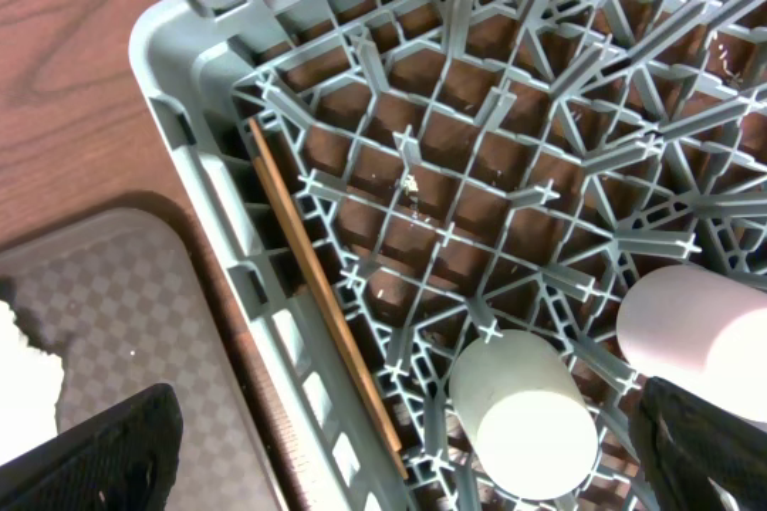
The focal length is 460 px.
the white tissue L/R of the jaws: left
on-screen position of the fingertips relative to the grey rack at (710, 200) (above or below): below
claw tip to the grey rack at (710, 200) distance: 0.281 m
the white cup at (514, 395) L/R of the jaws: right
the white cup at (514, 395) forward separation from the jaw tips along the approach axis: 0.101 m
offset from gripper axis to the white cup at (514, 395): 0.055 m right, then 0.082 m down
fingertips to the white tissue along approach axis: 0.193 m
